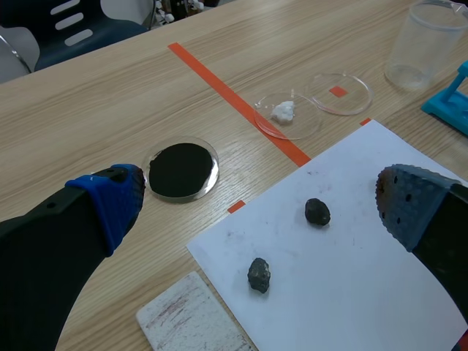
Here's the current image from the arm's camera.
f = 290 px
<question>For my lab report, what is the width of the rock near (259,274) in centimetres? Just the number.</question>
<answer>1.9</answer>
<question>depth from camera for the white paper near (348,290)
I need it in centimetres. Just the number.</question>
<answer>26.1</answer>
